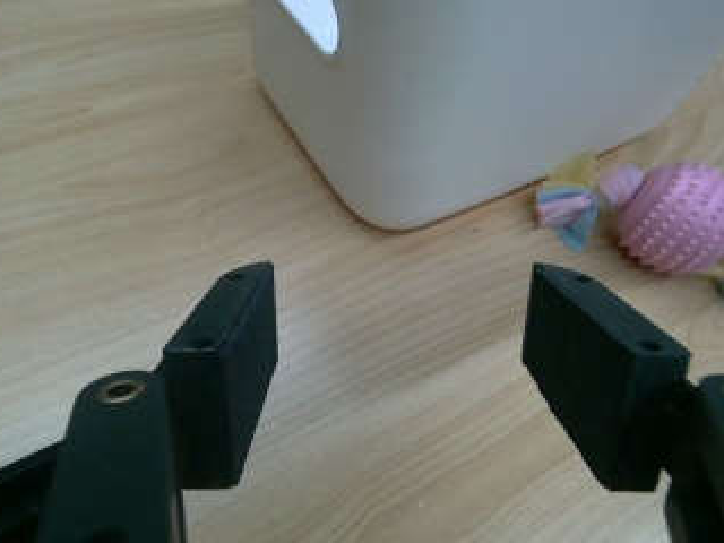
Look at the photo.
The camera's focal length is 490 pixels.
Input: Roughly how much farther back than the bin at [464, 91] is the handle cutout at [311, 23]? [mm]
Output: 28 millimeters.
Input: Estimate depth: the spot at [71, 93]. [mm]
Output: 290 millimeters.
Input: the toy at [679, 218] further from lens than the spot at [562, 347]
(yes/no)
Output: Yes.
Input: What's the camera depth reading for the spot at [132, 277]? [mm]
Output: 230 millimeters.
